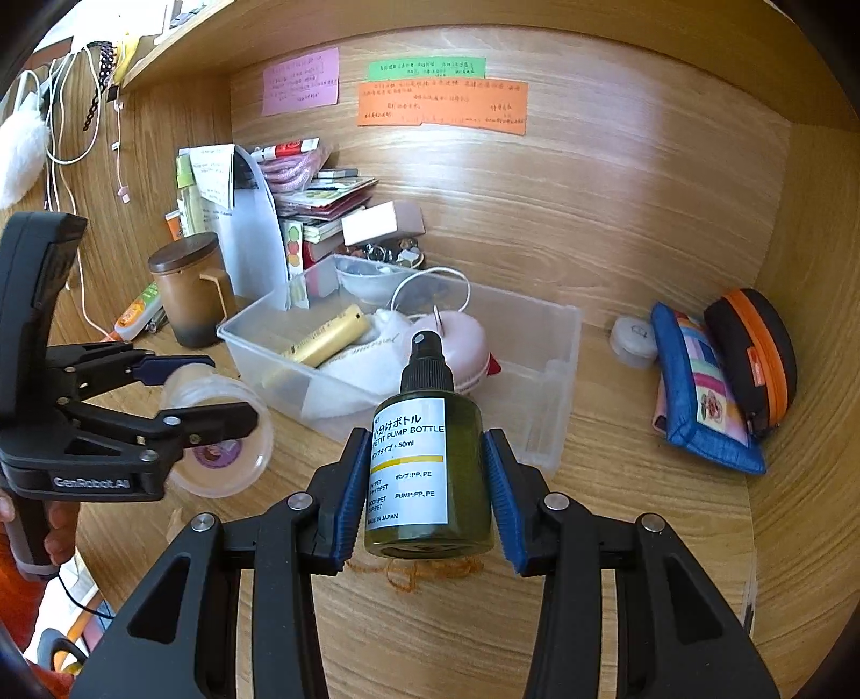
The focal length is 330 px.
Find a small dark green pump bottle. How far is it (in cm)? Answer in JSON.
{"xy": [428, 498], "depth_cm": 8.6}
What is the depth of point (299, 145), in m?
0.33
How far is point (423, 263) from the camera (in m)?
0.43
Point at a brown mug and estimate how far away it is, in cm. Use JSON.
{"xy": [189, 272], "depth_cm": 26.9}
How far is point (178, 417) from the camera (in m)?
0.11
